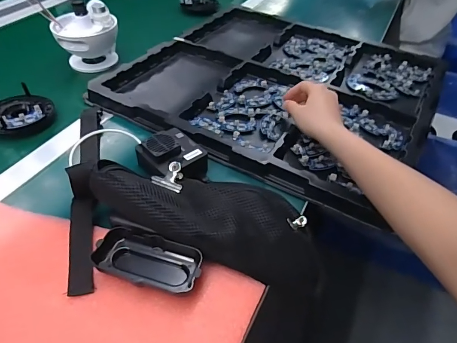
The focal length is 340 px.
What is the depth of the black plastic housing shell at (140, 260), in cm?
36.3
